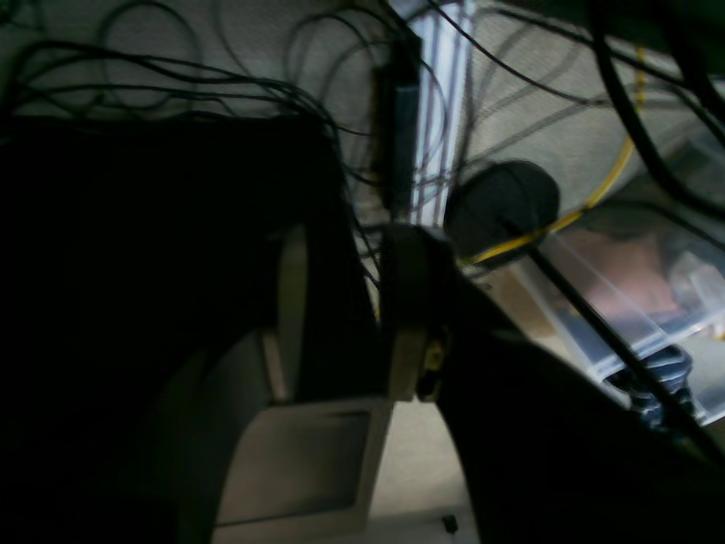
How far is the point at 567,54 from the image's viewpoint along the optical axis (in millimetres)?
576

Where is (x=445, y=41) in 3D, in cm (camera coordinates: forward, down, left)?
(48.2, -26.8, -9.6)

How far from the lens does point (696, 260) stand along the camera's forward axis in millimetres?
676

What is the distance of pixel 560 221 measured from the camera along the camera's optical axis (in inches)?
29.50

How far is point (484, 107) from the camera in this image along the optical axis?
60.6 centimetres

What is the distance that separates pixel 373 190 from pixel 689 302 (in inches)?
20.49

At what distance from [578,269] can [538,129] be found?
253 millimetres

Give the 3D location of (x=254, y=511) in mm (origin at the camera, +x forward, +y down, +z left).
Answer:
(313, 186, 84)

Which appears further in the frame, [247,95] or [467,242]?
[467,242]

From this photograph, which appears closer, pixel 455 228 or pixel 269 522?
pixel 269 522

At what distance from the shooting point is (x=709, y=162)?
73.5cm

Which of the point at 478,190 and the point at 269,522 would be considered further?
the point at 478,190

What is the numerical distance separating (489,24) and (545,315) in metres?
0.459

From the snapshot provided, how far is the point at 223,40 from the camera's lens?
47.1 cm

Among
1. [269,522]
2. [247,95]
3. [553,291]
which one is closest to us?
[269,522]

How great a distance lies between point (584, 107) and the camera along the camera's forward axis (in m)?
0.627

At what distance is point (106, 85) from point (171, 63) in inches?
3.24

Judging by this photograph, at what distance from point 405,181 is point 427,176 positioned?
3.2 cm

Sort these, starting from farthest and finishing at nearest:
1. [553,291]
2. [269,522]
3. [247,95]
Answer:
[553,291] > [247,95] > [269,522]

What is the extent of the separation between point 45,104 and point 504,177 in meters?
0.643

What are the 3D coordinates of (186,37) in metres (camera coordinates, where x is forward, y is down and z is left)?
(0.463, -0.267, 0.200)

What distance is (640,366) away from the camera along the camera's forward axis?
54.7 cm

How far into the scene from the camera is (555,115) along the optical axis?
627 millimetres
